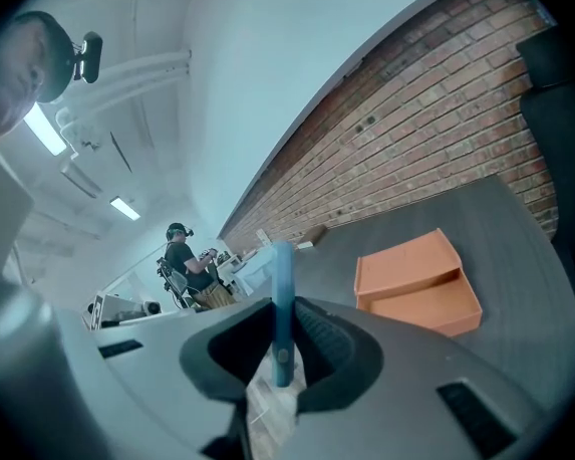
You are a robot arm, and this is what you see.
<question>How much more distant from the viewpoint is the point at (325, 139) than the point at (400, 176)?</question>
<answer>14.8 cm.</answer>
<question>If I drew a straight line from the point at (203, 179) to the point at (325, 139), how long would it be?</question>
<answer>208.0 cm.</answer>
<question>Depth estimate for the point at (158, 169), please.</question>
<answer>223.7 cm.</answer>
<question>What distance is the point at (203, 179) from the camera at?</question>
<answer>211.3 cm.</answer>
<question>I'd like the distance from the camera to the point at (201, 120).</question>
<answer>121.3 cm.</answer>
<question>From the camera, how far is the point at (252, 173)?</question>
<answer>114.1 cm.</answer>
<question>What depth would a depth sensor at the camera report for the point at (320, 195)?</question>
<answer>98.7 cm.</answer>
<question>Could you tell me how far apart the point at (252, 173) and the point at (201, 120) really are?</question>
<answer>91.0 cm.</answer>
